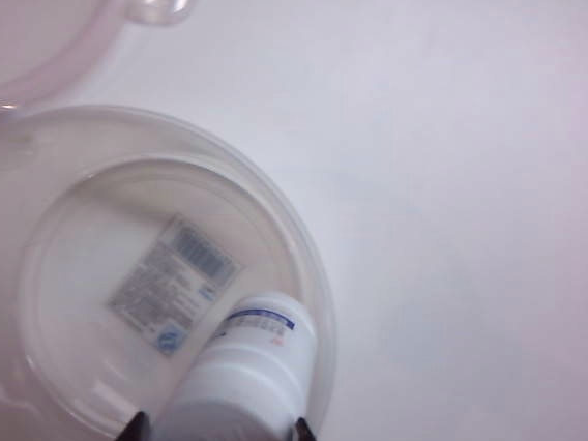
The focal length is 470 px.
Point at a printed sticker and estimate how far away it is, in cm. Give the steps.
Location: (175, 284)
Edge pixels: (138, 330), (209, 241)
Apparent size = sqrt((209 - 138)^2 + (330 - 241)^2) = 114 px
Physical size ≈ 5.7 cm
Distance = focal length * physical size / apparent size = 470 * 5.7 / 114 = 23.5 cm
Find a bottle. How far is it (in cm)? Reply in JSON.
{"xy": [247, 379], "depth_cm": 10.8}
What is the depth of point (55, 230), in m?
0.235
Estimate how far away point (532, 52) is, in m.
0.218
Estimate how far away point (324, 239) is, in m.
0.228
